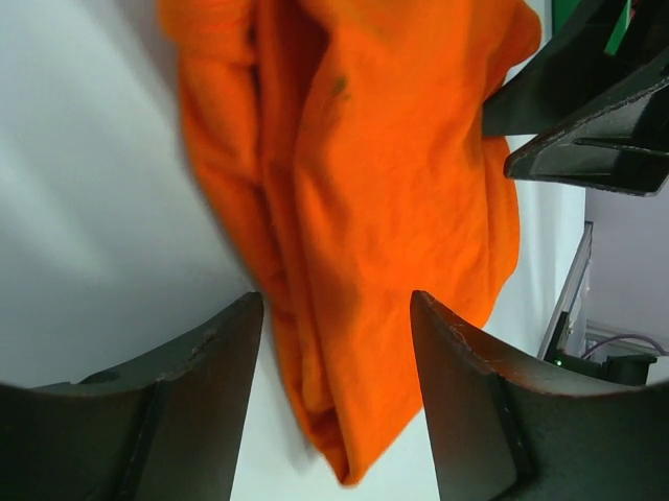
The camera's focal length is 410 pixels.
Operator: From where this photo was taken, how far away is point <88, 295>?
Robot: I'd estimate 4 inches.
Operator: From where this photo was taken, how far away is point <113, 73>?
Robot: I'd estimate 4 inches.
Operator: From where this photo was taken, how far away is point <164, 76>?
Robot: I'd estimate 4 inches.
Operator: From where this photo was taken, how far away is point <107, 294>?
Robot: I'd estimate 4 inches.
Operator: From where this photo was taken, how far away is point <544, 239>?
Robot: I'd estimate 20 inches.
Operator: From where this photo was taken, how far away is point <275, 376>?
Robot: I'd estimate 6 inches.
